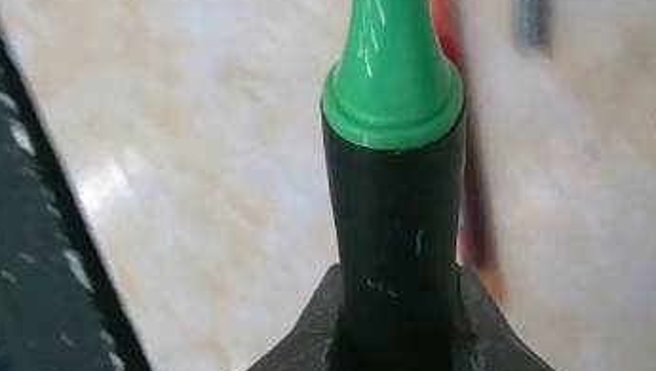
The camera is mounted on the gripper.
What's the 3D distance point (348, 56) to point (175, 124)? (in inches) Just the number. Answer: 9.5
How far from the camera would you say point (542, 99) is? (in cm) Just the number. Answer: 24.8
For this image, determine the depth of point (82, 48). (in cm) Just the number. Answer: 34.9
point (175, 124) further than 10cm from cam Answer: Yes
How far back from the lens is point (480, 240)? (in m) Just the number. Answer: 0.258
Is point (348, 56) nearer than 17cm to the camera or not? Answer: Yes
